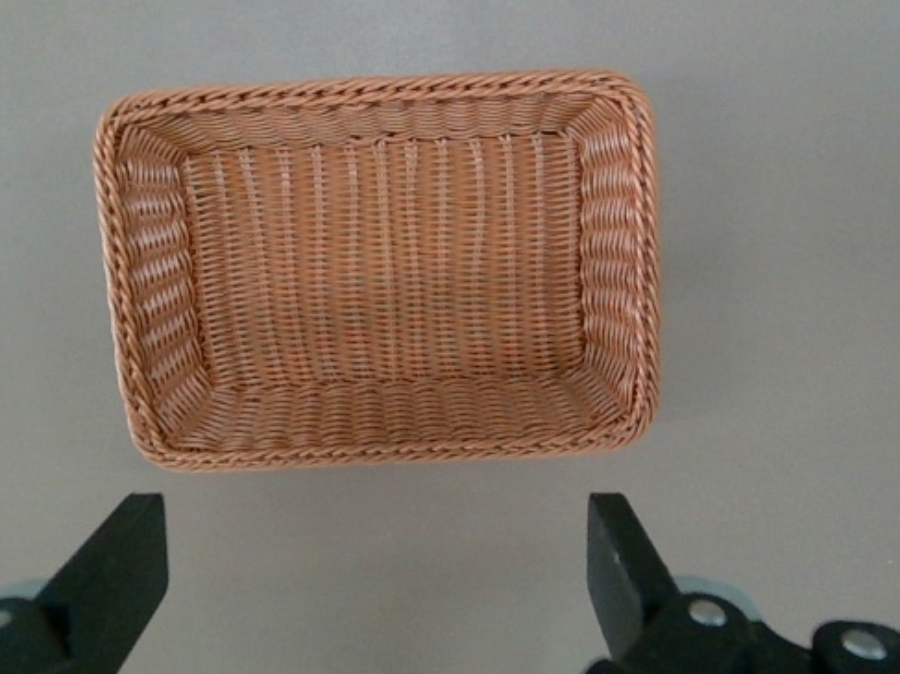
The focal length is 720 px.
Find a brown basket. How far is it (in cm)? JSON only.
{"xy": [366, 268], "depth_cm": 50.3}
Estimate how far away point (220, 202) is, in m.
0.49
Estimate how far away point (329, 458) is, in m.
0.46
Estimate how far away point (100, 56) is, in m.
0.49
